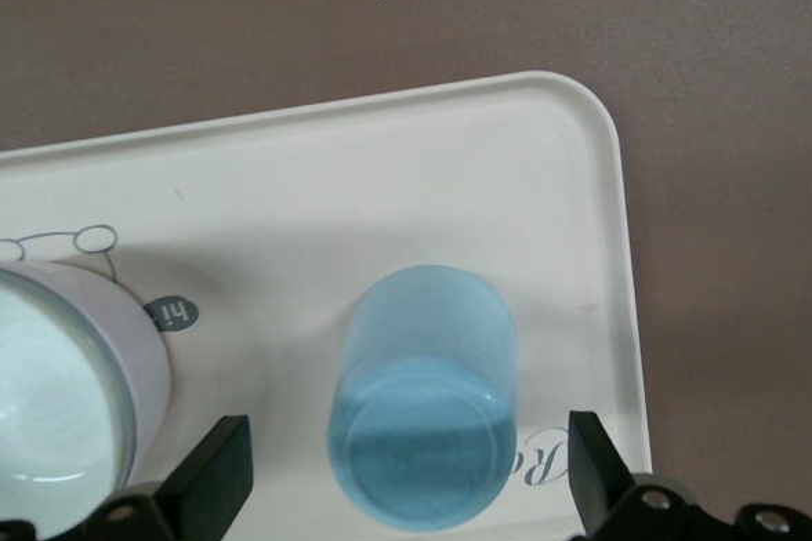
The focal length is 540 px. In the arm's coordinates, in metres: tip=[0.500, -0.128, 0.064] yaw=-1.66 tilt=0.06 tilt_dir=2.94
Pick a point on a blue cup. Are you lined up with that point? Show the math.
Blue cup: at (420, 402)
Going straight down, the gripper lands at: (412, 423)
Gap right in the picture ≈ 0.004 m
Gap up in the picture ≈ 0.015 m
Picture right, in the arm's axes = (cos(yaw), sin(yaw)) = (cos(-1.66), sin(-1.66)) = (-0.089, -0.996)
Picture up, in the arm's axes = (-sin(yaw), cos(yaw)) = (0.996, -0.089)
Move = gap right × picture right + gap up × picture up = 0.004 × (-0.089, -0.996) + 0.015 × (0.996, -0.089) = (0.015, -0.005) m
Goal = tip + move = (0.500, -0.128) + (0.015, -0.005) = (0.515, -0.133) m
Distance to move = √(0.015² + (-0.005)²) = 0.016 m
Lined up (within 0.02 m)? 0.016 < 0.02, so yes
